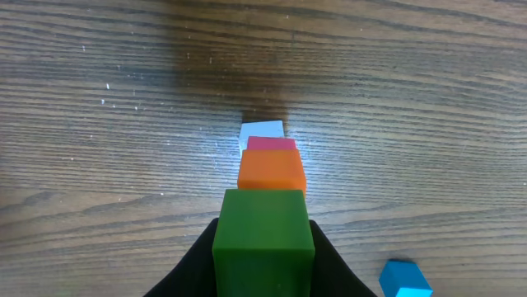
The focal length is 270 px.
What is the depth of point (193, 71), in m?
0.159
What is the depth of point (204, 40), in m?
0.152
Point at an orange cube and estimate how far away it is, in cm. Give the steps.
Pixel: (272, 168)
Edge pixels: (241, 166), (303, 173)
Size in the image = sqrt((303 - 241)^2 + (173 - 166)^2) = 62 px
True size ≈ 2.4 cm
Depth = focal length * true size / size in the image = 270 * 2.4 / 62 = 10.5 cm
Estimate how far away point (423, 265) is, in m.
0.227
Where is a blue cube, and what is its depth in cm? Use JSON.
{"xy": [403, 281], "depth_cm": 20.8}
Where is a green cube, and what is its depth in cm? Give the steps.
Pixel: (262, 247)
Edge pixels: (213, 243), (313, 243)
Size in the image = 313 - 213 = 100 px
True size ≈ 2.7 cm
Depth = focal length * true size / size in the image = 270 * 2.7 / 100 = 7.3 cm
